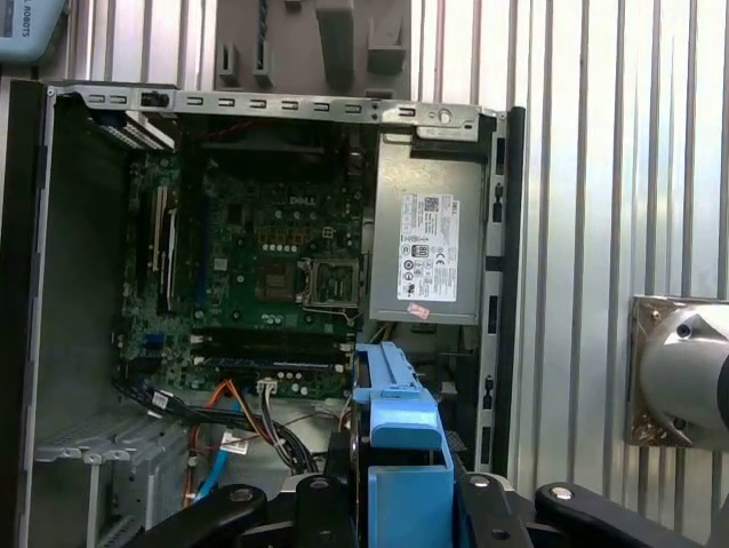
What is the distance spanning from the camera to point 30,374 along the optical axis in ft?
1.018

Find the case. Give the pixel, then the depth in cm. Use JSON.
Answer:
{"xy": [283, 105], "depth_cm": 31.4}

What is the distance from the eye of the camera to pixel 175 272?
397mm

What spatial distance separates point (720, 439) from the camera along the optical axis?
42.7 centimetres

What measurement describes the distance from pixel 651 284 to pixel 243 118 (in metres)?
0.452

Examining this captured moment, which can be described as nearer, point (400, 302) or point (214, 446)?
point (400, 302)

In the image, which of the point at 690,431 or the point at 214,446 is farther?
the point at 690,431

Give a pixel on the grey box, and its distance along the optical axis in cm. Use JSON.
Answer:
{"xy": [424, 169], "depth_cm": 33.0}

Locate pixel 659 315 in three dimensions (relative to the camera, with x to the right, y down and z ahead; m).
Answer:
(0.313, 0.044, 0.478)

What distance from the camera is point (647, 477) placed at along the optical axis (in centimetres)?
48.7

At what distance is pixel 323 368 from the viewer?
1.491 ft

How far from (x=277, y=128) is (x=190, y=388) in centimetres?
28.3

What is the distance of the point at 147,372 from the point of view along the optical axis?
1.470ft

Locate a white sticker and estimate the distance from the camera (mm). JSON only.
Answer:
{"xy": [426, 256], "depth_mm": 329}

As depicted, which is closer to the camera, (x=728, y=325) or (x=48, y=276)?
(x=48, y=276)

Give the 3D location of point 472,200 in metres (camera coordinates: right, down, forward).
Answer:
(0.078, -0.053, 0.329)

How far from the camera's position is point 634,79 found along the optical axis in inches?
19.65

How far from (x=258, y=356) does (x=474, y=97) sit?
359 millimetres

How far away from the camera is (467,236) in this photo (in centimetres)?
32.9

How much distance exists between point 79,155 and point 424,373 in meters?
0.376
